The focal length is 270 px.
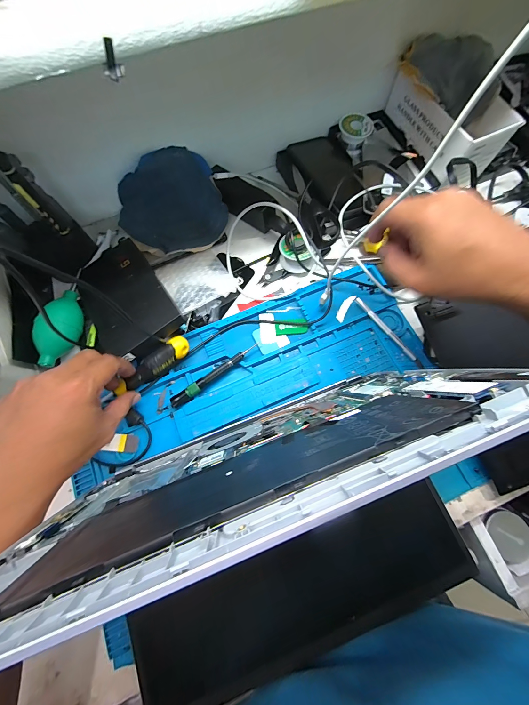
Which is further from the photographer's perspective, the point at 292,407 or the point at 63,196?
the point at 63,196

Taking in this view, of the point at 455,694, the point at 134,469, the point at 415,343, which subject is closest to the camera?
the point at 455,694

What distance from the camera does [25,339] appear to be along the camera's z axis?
0.33 m

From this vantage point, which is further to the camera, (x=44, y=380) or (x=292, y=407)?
(x=292, y=407)

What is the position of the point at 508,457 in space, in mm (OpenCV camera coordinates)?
(272, 116, 304)

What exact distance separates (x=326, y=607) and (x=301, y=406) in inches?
10.37

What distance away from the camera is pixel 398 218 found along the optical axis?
24.7 centimetres

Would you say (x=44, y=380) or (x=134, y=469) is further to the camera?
(x=134, y=469)

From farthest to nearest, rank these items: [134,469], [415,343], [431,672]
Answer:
[415,343] > [134,469] > [431,672]

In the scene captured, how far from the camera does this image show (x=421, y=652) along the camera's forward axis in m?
0.23

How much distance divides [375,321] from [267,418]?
201 mm

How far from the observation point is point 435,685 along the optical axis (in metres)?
0.20

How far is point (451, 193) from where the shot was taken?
0.22 meters

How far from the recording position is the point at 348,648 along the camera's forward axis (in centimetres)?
28.3

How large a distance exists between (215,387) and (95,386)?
0.467 ft

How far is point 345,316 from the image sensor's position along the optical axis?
390 millimetres

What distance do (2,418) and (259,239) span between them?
0.37 meters

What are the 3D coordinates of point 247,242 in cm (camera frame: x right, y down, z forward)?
(-2.7, -17.6, 43.5)

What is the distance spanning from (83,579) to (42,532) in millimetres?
136

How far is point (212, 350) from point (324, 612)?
1.194ft

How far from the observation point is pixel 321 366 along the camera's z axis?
36.8 centimetres

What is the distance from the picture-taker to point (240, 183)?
15.99 inches

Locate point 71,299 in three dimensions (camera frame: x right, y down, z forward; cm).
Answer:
(-26.1, -7.2, 37.0)
